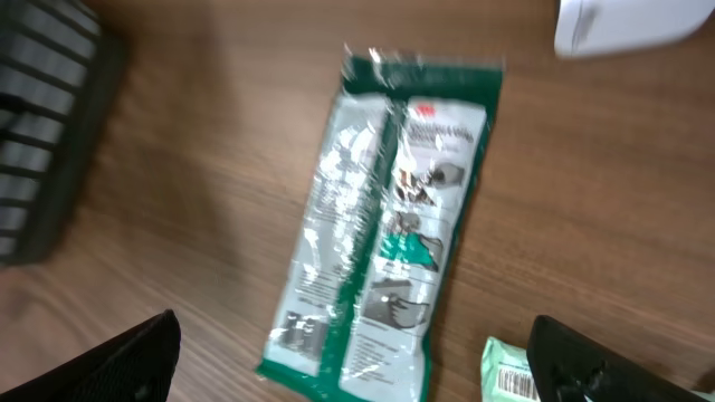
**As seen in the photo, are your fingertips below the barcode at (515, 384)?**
No.

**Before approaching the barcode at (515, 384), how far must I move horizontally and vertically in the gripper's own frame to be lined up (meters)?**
The alignment correction needed for the barcode at (515, 384) in the gripper's frame is 0.103 meters right and 0.133 meters down.

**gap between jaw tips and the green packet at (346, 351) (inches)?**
My estimate: 7.8 inches.

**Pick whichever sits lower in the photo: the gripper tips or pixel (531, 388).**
Pixel (531, 388) is lower in the photo.

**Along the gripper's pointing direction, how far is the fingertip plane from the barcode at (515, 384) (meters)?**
The barcode at (515, 384) is 0.090 meters ahead.

